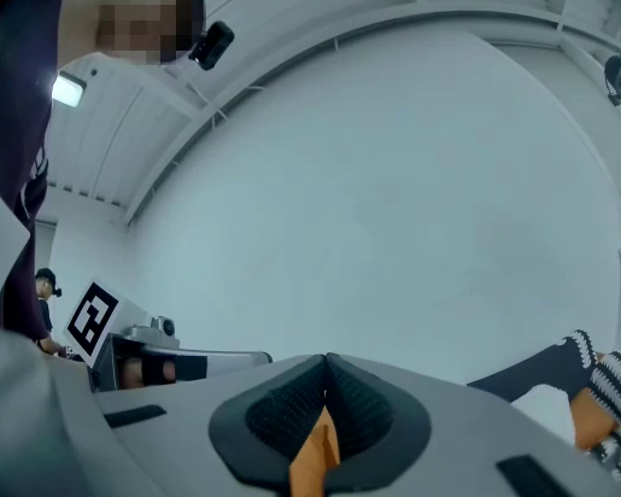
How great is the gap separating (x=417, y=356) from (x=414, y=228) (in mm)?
440

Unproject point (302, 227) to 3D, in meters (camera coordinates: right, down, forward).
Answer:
(-0.037, -0.091, 0.784)

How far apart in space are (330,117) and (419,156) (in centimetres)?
51.8

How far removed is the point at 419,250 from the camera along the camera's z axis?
555 millimetres

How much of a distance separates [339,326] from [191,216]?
1303mm

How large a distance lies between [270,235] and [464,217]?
799mm

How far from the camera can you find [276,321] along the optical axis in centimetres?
74.0

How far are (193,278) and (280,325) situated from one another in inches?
29.48

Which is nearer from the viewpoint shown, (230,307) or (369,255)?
(369,255)

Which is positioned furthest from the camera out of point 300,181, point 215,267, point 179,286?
point 179,286

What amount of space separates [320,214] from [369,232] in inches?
8.82

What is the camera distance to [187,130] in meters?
1.269

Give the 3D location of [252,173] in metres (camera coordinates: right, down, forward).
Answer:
(-0.341, -0.442, 1.022)

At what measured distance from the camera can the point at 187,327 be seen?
1035 mm

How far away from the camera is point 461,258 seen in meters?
0.485

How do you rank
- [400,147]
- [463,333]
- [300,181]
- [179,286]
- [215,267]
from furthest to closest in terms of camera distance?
1. [179,286]
2. [215,267]
3. [300,181]
4. [400,147]
5. [463,333]

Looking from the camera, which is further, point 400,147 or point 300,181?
point 300,181

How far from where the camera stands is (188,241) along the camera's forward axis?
3.956 ft

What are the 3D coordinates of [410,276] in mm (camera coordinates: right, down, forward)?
(334, 92, 549)

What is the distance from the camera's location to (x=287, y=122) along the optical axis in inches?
39.42

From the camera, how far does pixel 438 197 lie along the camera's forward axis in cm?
55.8

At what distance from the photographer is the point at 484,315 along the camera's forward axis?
16.16 inches
